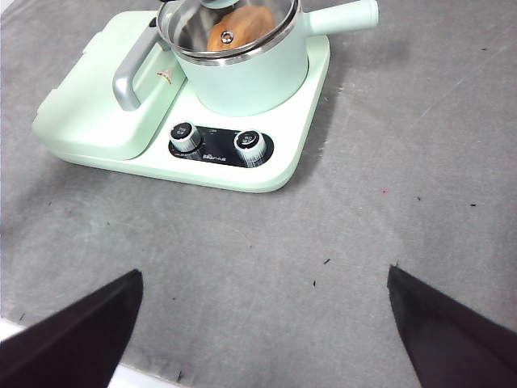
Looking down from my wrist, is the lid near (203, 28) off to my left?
Yes.

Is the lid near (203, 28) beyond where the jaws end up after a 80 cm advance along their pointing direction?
No.

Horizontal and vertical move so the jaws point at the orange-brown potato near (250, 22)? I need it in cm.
1.6 cm to the left; 10.2 cm up.

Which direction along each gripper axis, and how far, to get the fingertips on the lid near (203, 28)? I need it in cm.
7.1 cm to the left; 9.6 cm up; 36.2 cm forward.

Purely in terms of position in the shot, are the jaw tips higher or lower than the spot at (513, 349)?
Higher.

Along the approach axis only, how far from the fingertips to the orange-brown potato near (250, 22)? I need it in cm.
Approximately 33.9 cm.

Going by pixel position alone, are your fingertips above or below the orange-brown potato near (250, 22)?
Below.

